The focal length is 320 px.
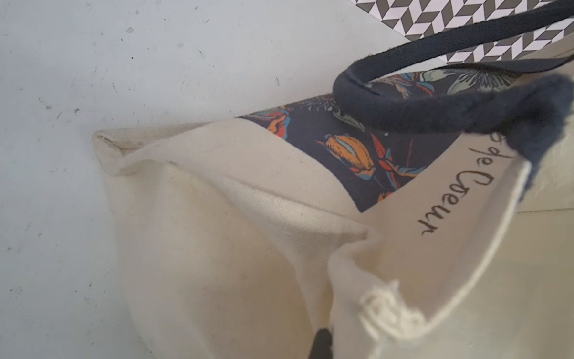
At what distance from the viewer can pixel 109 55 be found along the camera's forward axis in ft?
0.980

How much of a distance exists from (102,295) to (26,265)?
0.046m

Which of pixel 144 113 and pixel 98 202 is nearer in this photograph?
pixel 98 202

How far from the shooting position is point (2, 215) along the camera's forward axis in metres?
0.204

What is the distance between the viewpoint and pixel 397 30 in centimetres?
54.4

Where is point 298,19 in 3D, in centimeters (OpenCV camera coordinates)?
(1.8, -20.7, 45.3)

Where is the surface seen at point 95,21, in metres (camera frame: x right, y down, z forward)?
(-0.177, -0.136, 0.307)

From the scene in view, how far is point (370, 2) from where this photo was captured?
0.513 metres

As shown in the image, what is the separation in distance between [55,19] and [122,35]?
0.052 meters

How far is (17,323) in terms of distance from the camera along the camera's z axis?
184 millimetres

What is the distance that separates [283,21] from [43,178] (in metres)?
0.333

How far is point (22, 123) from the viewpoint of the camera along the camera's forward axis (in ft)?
0.773

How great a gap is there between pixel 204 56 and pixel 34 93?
162 millimetres

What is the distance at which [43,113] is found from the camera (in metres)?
0.247

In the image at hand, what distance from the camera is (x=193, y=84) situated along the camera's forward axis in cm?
33.6

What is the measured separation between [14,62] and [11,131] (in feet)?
0.197

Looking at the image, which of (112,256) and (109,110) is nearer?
(112,256)

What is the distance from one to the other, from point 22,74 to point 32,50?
0.025m

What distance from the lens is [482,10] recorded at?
51.3cm

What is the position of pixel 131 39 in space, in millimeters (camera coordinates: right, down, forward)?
(-149, -126, 318)
